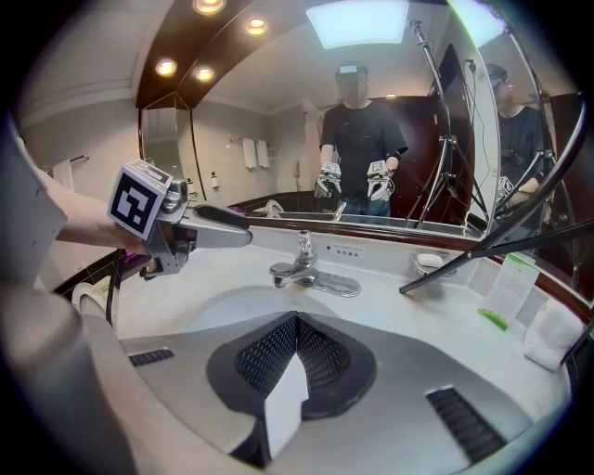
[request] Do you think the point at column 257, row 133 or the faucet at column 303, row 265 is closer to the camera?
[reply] faucet at column 303, row 265
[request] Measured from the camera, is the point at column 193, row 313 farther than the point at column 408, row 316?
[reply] yep
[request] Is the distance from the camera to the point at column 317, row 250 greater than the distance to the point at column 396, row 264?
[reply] yep
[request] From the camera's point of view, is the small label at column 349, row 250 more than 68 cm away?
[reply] nope
